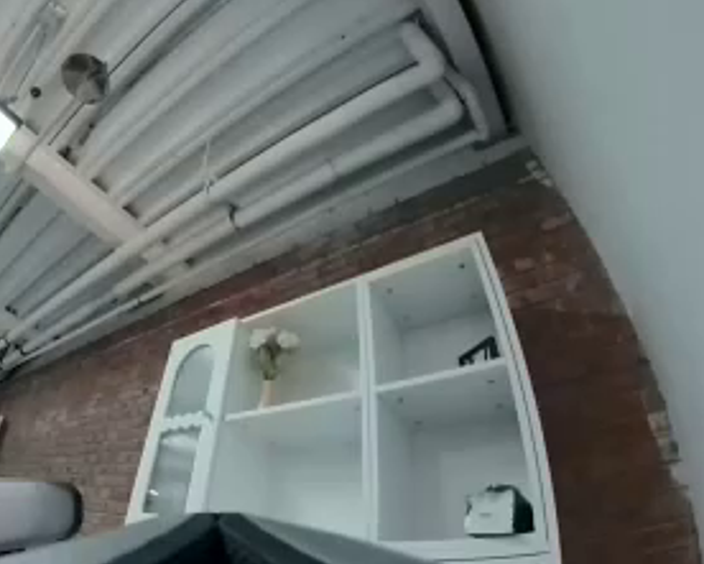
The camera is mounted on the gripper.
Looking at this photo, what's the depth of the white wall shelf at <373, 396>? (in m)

approximately 0.81 m

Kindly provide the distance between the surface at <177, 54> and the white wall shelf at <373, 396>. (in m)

approximately 1.61 m

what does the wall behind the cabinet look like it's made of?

Reddish-brown brick

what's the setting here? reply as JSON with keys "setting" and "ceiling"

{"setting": "indoor room", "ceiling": "white with exposed pipes"}

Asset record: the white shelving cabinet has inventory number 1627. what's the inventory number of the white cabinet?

1627

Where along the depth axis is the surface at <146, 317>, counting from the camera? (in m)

approximately 2.24 m

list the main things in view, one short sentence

A white shelving cabinet with a vase of pale flowers, a black object and a small white and black item on it, plus a brick wall, white ceiling pipes and a dark object at the bottom edge.

